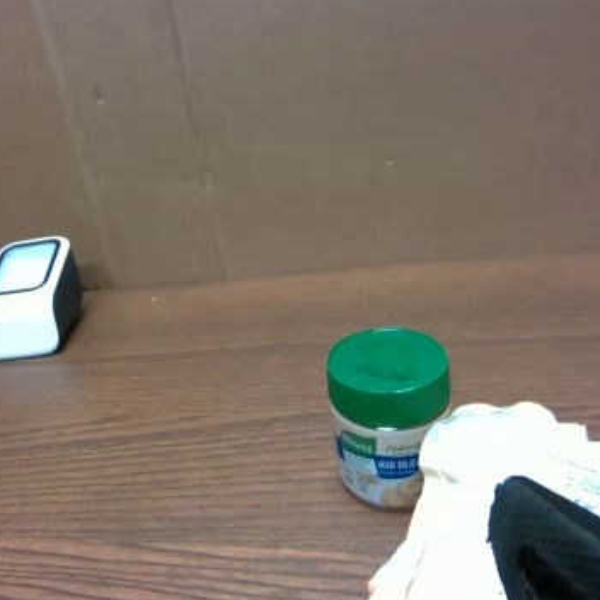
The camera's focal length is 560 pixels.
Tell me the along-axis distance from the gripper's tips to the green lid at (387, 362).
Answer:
190 mm
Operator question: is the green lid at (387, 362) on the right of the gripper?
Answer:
Yes
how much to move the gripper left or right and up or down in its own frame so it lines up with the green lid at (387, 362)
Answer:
86 mm right, 86 mm down
